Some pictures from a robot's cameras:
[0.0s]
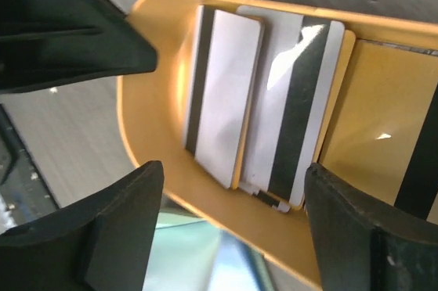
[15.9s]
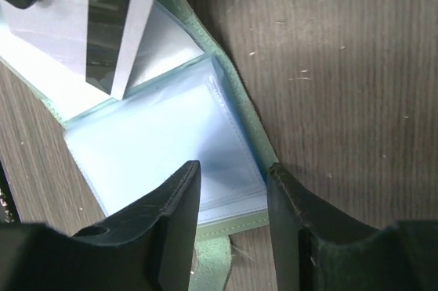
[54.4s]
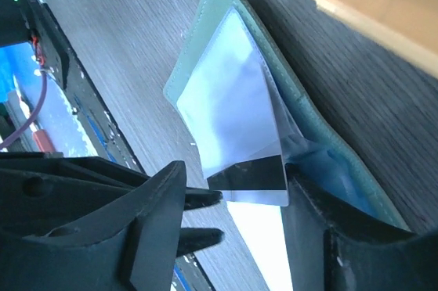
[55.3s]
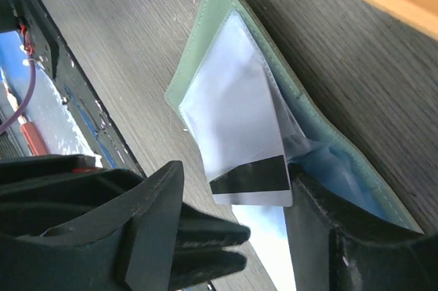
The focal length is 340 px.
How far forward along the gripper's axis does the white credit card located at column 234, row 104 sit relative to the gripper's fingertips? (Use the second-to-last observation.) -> 2.0 cm.
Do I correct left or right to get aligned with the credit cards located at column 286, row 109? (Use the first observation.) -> Right.
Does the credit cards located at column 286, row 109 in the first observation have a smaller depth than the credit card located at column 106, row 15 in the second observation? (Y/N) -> N.
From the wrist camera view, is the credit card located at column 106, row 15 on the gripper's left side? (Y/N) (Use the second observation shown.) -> Y.
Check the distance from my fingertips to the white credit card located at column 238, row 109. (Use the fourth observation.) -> 2.7 cm.
